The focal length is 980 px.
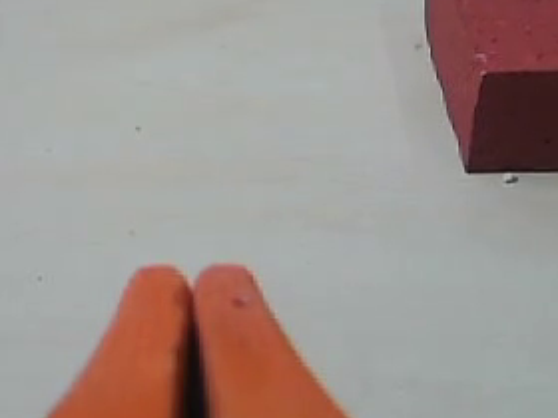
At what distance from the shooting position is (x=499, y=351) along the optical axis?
34.1 cm

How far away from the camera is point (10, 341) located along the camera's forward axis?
13.41 inches

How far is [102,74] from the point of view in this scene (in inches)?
18.20

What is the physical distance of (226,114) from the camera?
17.27 inches

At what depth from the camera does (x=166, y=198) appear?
396 mm

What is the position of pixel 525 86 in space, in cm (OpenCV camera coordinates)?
(9.2, -4.7, 38.0)

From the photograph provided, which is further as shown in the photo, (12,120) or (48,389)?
(12,120)

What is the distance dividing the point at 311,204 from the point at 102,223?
8.3cm

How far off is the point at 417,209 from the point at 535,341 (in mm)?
70

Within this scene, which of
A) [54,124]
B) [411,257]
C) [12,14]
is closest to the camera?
[411,257]

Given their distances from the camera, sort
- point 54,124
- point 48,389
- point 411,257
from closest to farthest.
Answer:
point 48,389
point 411,257
point 54,124

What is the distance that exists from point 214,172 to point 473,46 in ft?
0.38

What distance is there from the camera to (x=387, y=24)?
0.49 meters

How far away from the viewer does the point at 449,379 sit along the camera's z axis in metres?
0.33

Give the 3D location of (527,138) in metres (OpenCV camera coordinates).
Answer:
(0.097, -0.028, 0.397)

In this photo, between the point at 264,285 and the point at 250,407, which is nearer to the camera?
the point at 250,407

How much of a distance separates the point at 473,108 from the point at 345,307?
0.10 meters

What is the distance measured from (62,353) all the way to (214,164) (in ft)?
0.37

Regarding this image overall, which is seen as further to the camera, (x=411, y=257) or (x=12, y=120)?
(x=12, y=120)

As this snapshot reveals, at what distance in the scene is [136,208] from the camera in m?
0.39

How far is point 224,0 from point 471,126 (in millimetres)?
178

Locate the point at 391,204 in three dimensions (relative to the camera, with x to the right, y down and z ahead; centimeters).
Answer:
(4.4, -0.2, 39.4)

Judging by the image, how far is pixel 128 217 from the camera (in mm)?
387
